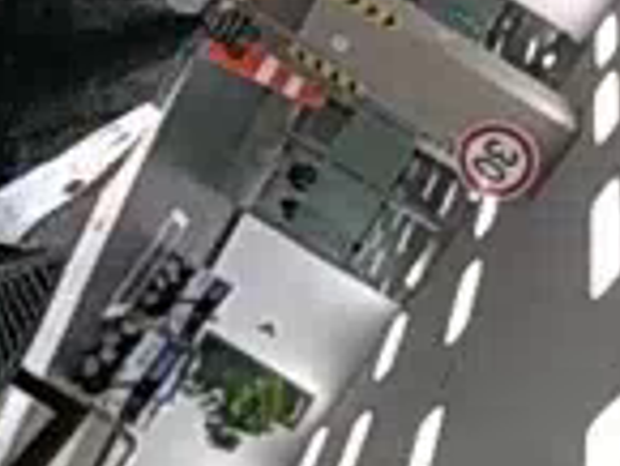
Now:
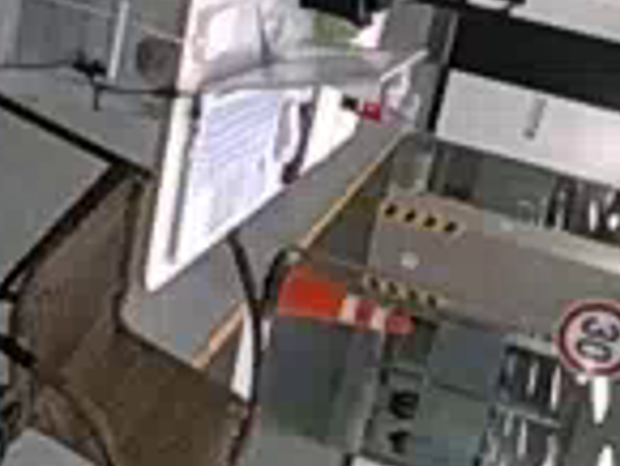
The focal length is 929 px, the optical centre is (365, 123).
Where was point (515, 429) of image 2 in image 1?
[401, 225]
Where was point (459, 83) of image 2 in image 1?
out of view
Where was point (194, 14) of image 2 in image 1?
out of view
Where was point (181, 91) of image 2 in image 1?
out of view
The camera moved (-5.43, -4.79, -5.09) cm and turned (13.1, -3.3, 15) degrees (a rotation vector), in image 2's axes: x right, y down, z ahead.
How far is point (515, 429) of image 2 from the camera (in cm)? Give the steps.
Same point in image 1: (401, 225)
Lens distortion: small
Without the rotation = (401, 225) rotated by (-13.1, 3.3, -15) degrees = (513, 427)
Shift in x = 513 - 515 = -2 px, too small to triangulate
Depth ~ 998.2 cm
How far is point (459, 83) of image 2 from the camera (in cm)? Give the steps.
Same point in image 1: out of view, so can't triangulate
Depth ~ 966.1 cm
